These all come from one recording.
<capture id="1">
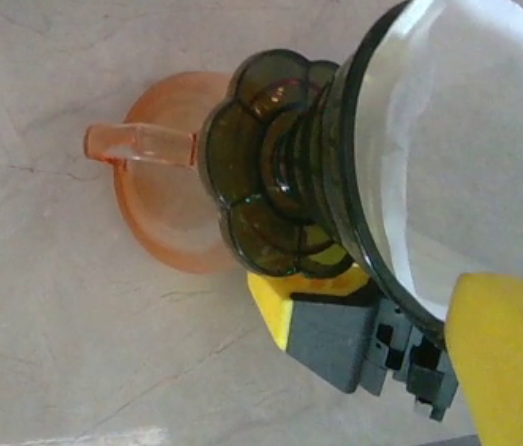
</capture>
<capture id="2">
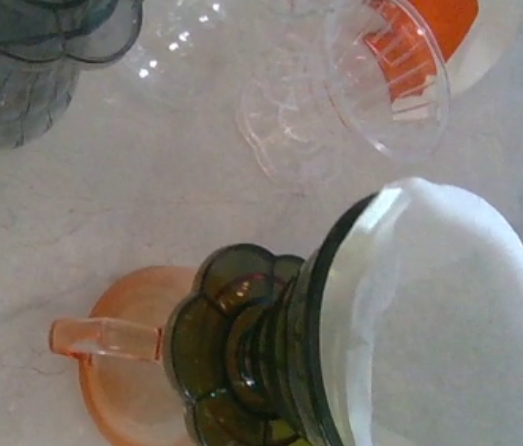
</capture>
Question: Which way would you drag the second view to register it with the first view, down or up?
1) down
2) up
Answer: 2

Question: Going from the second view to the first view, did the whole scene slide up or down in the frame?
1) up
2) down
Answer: 1

